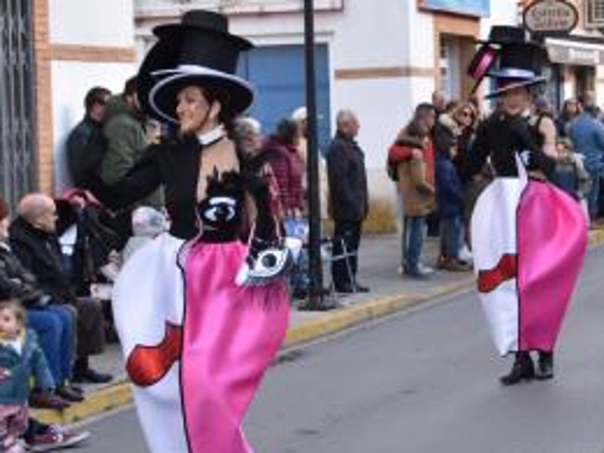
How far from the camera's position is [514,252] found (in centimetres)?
1043

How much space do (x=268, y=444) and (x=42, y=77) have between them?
658 centimetres

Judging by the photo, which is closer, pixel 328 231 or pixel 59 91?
pixel 59 91

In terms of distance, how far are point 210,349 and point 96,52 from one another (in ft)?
29.2

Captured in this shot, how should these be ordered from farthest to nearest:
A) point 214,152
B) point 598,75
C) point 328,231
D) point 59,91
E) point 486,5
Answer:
point 598,75
point 486,5
point 328,231
point 59,91
point 214,152

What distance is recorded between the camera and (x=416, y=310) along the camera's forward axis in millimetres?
15402

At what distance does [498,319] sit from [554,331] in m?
0.36

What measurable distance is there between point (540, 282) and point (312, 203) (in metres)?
5.15

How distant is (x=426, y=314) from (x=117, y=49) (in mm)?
3787

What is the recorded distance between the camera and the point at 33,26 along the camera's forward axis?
587 inches

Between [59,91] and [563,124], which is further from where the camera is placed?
[563,124]

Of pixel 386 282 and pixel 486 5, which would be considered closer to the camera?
pixel 386 282

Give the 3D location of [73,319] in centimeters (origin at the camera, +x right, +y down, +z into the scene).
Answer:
(-133, 54, 1048)

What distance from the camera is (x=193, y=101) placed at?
301 inches

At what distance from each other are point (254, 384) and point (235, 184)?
2.76 feet

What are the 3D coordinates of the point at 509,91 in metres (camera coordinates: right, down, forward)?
(1.27, -0.82, 10.74)

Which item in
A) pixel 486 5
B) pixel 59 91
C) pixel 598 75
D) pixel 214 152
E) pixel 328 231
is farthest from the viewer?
pixel 598 75

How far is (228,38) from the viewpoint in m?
7.68

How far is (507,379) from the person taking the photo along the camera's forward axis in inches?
416

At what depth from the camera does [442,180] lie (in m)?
18.0

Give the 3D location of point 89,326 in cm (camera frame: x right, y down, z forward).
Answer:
(-134, 63, 1137)

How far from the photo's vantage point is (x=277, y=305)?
24.8 feet

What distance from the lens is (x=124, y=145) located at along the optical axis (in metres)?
13.8
